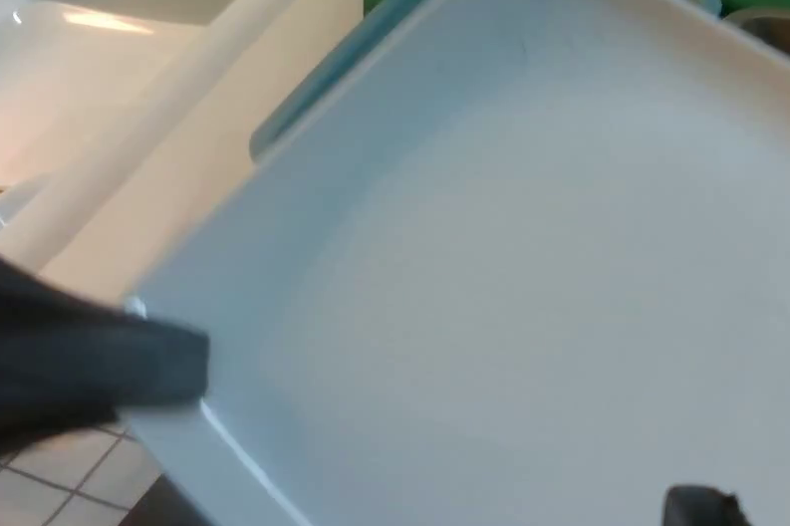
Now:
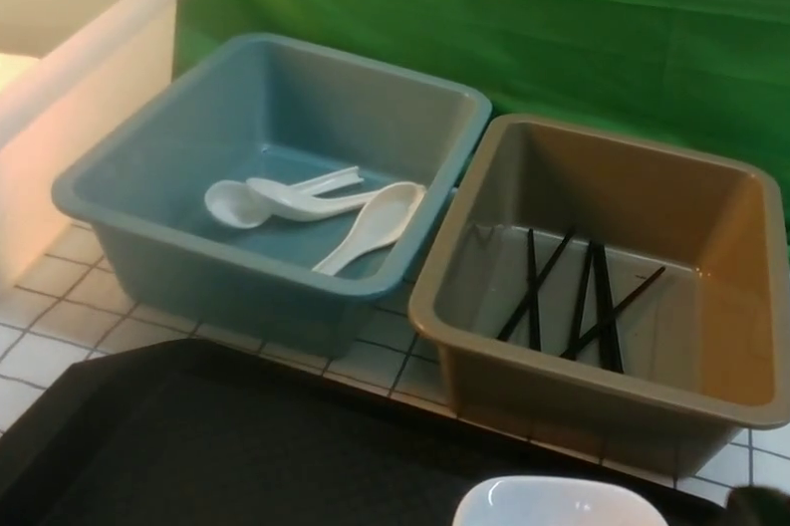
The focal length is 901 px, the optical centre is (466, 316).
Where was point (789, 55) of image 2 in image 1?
out of view
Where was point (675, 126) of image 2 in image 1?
out of view
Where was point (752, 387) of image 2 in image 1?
out of view
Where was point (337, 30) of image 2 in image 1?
out of view
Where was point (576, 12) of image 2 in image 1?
out of view
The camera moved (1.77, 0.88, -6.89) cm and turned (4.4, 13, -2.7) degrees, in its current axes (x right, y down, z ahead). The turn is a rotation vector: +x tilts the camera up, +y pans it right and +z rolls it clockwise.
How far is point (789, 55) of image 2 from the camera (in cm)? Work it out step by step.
In image 1: out of view, so can't triangulate
Estimated depth ≈ 71.5 cm
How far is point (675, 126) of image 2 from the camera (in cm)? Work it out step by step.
In image 1: out of view, so can't triangulate
Estimated depth ≈ 77.1 cm
